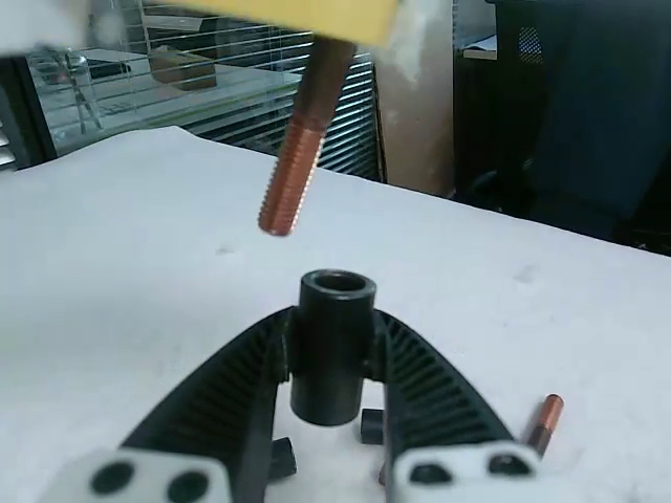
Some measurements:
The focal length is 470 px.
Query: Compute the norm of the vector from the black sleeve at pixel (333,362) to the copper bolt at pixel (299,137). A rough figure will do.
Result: About 2 inches.
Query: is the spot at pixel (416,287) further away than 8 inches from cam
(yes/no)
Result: Yes.
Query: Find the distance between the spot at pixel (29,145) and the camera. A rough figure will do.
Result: About 25 inches.
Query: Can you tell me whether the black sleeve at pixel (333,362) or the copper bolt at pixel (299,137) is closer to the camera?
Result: The copper bolt.
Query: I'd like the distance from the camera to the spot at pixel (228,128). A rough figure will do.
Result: About 39 inches.
